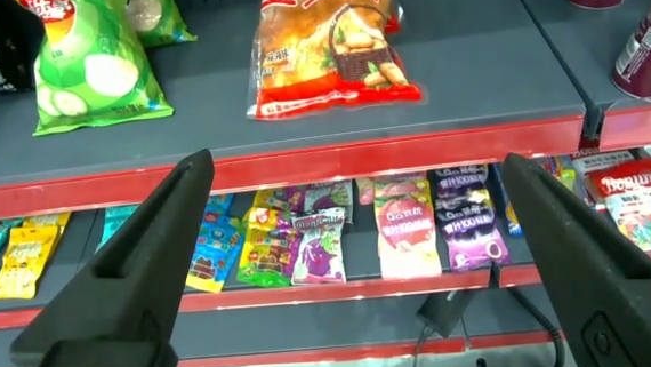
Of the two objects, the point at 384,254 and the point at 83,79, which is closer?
the point at 83,79

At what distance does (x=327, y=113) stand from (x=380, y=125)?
60 millimetres

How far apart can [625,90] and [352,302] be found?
853mm

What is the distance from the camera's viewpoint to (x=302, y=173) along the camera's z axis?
1.274ft

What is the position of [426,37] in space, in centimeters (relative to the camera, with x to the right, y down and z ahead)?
(12.4, -17.8, 45.1)

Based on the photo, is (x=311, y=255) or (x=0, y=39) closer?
(x=0, y=39)

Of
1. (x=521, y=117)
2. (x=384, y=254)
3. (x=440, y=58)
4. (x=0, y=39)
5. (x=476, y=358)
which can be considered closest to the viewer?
(x=521, y=117)

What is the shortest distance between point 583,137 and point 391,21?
25.7 centimetres

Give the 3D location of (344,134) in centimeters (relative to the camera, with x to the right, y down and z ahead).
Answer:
(2.0, -4.9, 37.8)

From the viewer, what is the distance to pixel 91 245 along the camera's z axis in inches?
32.89

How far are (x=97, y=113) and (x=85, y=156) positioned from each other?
5.1 centimetres

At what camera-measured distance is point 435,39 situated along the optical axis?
0.445 m

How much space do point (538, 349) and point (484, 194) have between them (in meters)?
0.550

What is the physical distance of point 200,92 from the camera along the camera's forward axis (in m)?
0.453

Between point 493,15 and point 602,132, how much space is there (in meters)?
0.196

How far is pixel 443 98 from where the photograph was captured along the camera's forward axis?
0.386 m

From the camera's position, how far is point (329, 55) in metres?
0.374

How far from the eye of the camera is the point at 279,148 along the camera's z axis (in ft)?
1.258

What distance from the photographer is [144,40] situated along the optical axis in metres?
0.501

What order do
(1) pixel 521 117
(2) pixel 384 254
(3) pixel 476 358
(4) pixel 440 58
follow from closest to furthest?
(1) pixel 521 117 < (4) pixel 440 58 < (2) pixel 384 254 < (3) pixel 476 358

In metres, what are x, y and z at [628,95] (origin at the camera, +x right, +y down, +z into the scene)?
(0.293, -0.085, 0.352)

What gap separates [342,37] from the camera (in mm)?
368

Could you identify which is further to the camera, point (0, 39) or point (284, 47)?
point (0, 39)
